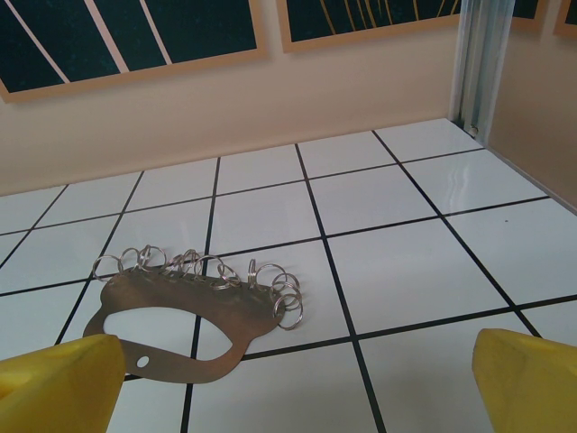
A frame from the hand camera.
Question: Tell me the distance from the camera to the spot at pixel <295, 183>. (in cm) Tell me briefly.
Answer: About 37.6 cm from the camera.

Question: How far into the scene is the spot at pixel <51, 354>, counting from the camera? (in cm) Tell me briefly.
Answer: It's about 7.9 cm away.

Question: whether the spot at pixel <25, 248> is farther from the viewer than the spot at pixel <525, 306>
True or false?
Answer: True

Question: Depth reading at the spot at pixel <370, 134>? (in cm) Tell me briefly.
Answer: Around 44.8 cm.

Question: the depth at the spot at pixel <115, 281>? (in cm) Tell me briefly.
Answer: Somewhere near 28.6 cm.

Question: Compute the depth of the spot at pixel <75, 211> in camera coordinates. (in cm) Tell me briefly.
Answer: 39.6 cm or so.

